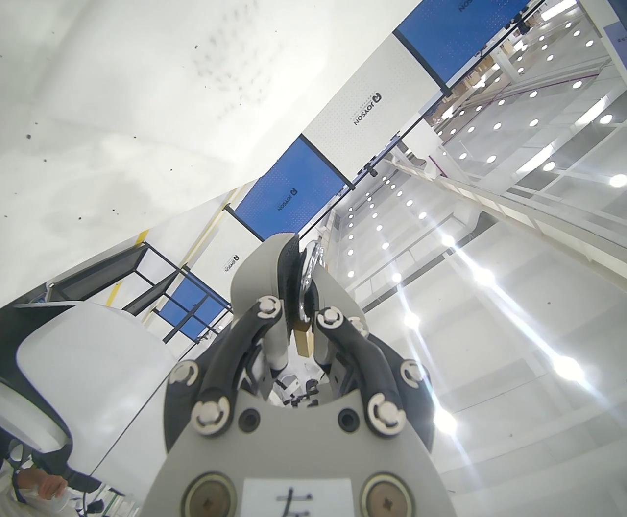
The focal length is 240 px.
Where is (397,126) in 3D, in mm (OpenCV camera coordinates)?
(1107, -1572, 2720)

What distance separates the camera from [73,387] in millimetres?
322

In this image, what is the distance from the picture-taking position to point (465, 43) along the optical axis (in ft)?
7.34

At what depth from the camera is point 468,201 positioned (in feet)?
26.43

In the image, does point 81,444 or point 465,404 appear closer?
point 81,444

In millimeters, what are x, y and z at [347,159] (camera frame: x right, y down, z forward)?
(557, -1292, 3012)

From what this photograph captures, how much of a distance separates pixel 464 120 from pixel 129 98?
40.322ft

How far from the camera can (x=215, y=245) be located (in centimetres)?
419.1

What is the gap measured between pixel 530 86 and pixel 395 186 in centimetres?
548.5

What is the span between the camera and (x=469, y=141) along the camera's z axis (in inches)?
333.83

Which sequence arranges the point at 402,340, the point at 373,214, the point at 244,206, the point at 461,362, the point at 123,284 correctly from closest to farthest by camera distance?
the point at 123,284
the point at 244,206
the point at 461,362
the point at 402,340
the point at 373,214

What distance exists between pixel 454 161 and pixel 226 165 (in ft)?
33.02

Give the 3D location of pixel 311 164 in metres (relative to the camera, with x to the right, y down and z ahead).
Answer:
(0.099, -1.274, 3.145)

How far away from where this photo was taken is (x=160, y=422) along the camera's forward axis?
1.207 ft

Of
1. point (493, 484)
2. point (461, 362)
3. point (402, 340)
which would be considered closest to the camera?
point (493, 484)

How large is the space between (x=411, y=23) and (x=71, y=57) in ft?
11.27

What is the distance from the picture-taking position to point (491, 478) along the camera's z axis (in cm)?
501.8

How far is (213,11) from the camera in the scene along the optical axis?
0.409 feet

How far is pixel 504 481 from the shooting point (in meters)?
4.79

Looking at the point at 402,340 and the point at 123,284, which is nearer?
the point at 123,284

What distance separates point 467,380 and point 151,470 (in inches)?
325.00

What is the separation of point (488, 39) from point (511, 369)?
7.12 metres

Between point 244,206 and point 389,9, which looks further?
point 244,206
